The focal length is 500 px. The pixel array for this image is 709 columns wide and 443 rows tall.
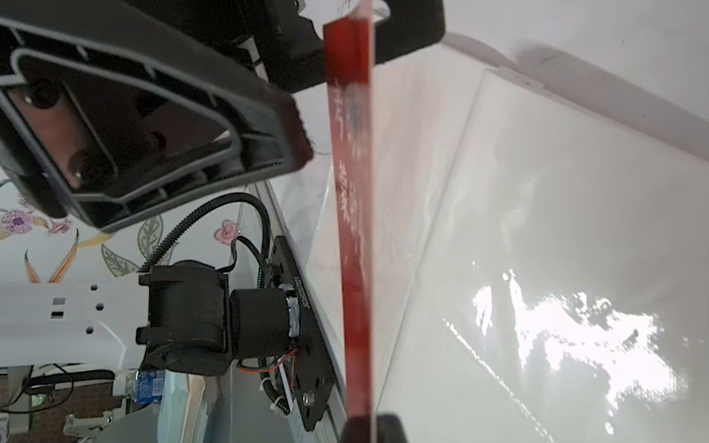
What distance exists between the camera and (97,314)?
0.43 meters

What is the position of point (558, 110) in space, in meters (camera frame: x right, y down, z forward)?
(0.091, -0.047, 0.216)

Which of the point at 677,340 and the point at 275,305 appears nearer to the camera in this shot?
the point at 677,340

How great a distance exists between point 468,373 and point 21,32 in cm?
23.6

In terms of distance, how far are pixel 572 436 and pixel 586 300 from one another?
0.166 feet

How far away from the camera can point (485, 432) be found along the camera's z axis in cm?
25.3

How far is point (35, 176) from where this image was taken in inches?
4.59

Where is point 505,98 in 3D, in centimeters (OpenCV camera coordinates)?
(7.7, -5.9, 24.5)

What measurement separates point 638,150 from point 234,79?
0.16 metres

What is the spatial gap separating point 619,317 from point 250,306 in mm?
369

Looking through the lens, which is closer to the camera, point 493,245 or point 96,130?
point 96,130

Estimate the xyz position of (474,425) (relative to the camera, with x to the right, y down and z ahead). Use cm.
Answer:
(6.1, 9.4, 26.1)

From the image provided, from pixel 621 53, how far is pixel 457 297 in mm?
140

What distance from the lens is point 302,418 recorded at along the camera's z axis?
1.587 ft

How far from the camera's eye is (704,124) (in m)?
0.16

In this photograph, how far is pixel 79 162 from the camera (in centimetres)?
11.5

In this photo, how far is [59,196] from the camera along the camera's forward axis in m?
0.12

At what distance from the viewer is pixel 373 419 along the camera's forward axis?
0.329ft

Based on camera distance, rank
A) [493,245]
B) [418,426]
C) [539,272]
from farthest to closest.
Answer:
[418,426]
[493,245]
[539,272]

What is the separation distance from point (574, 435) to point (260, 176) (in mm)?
175

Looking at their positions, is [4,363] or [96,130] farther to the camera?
[4,363]

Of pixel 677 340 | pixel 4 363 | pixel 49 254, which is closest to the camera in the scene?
pixel 677 340

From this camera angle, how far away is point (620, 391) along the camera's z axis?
0.612 feet
